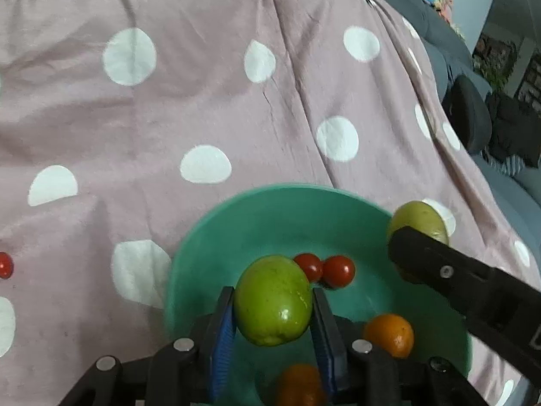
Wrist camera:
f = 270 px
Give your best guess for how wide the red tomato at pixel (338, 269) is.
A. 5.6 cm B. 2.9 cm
B.
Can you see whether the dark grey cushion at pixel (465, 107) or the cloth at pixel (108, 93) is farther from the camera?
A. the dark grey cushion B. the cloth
A.
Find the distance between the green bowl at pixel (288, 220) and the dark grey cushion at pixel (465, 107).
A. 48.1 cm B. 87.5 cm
B.
